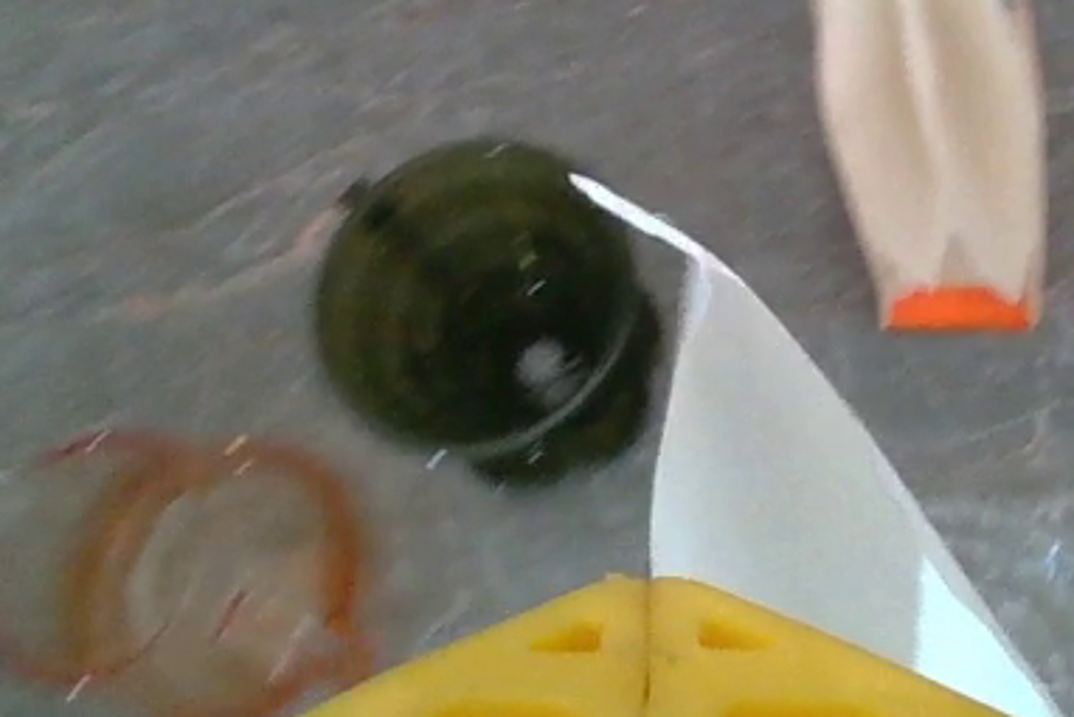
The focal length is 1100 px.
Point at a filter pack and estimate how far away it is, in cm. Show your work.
Pixel: (923, 66)
Endpoints: (815, 81), (1035, 53)
Size in pixels = √((1035 − 815)² + (81 − 53)²) = 222 px
Real size ≈ 6.5 cm
Distance = focal length × real size ÷ size in pixels = 1100 × 6.5 ÷ 222 = 32.2 cm
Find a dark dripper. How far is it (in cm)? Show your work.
Pixel: (482, 307)
Endpoints: (415, 159), (551, 480)
Size in pixels = √((551 − 415)² + (480 − 159)²) = 349 px
Real size ≈ 12.7 cm
Distance = focal length × real size ÷ size in pixels = 1100 × 12.7 ÷ 349 = 40.0 cm
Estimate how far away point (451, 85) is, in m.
0.477
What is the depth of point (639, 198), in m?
0.438
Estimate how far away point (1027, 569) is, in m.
0.358
